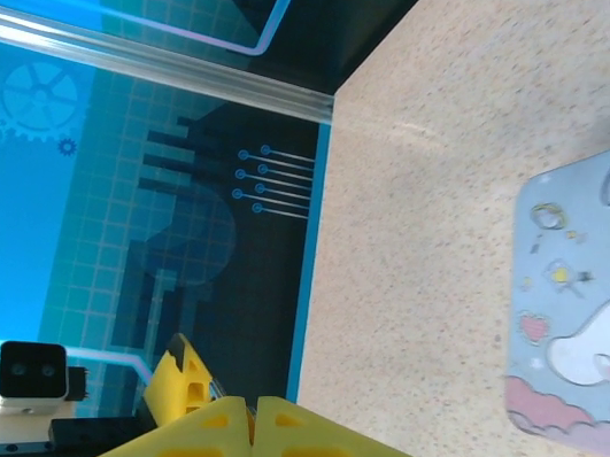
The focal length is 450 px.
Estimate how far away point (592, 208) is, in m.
0.197
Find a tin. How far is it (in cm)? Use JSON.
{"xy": [566, 307], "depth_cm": 20.1}
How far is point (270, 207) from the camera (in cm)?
81.1
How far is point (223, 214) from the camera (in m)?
0.789
